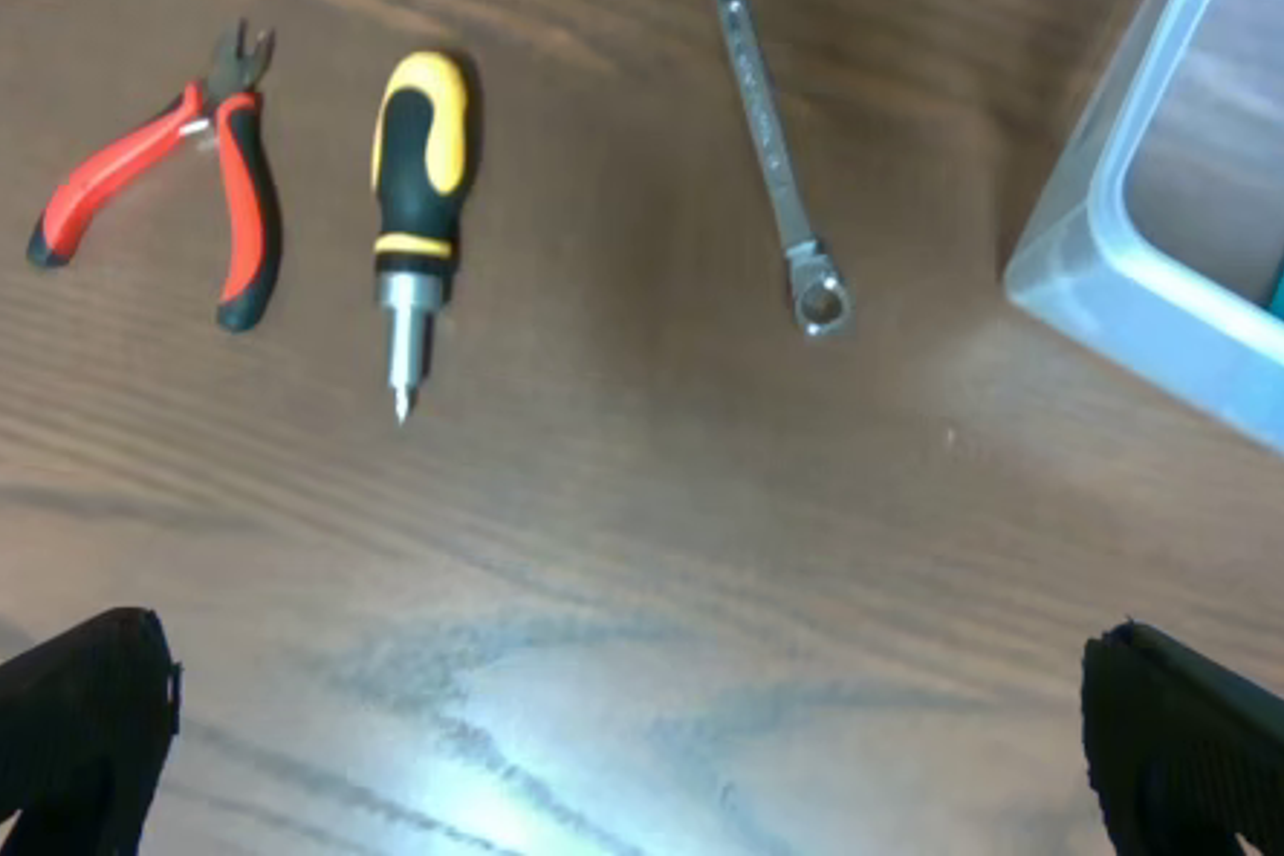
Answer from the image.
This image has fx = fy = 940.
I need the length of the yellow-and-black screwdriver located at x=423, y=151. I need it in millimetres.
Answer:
Somewhere around 106 mm.
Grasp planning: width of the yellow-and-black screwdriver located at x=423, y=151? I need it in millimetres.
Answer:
I'd put it at 24 mm.
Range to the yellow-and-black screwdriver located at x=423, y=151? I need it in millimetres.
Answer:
302 mm from the camera.
